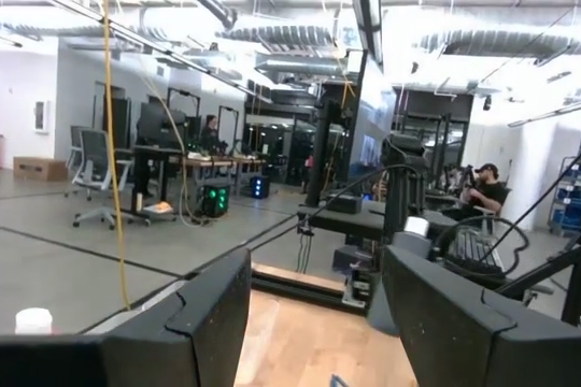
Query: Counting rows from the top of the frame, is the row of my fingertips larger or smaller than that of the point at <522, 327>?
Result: The row number is smaller for the fingertips.
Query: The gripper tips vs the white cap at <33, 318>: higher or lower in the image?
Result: The gripper tips are higher in the image.
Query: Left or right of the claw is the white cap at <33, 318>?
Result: The white cap at <33, 318>? left.
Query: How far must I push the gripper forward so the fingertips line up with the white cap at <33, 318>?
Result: Roughly 15.9 cm ahead of the tips.
